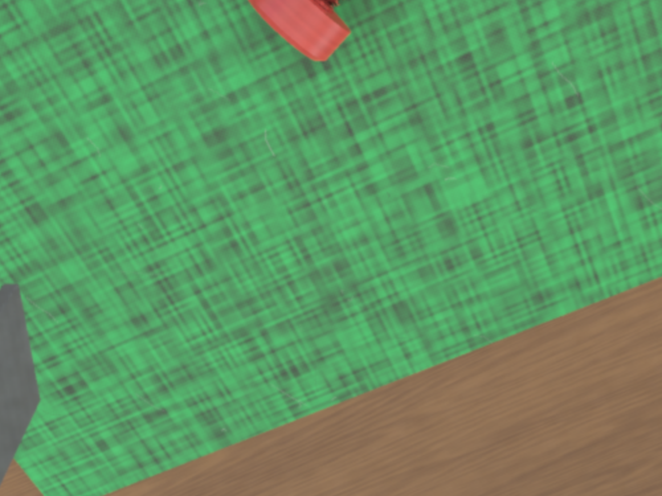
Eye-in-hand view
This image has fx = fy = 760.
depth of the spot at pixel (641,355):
37 cm
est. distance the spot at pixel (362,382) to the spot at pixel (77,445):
14 cm
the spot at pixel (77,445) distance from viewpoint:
38 cm
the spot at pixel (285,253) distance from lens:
34 cm
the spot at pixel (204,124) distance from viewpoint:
31 cm
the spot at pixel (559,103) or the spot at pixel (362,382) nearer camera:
the spot at pixel (559,103)
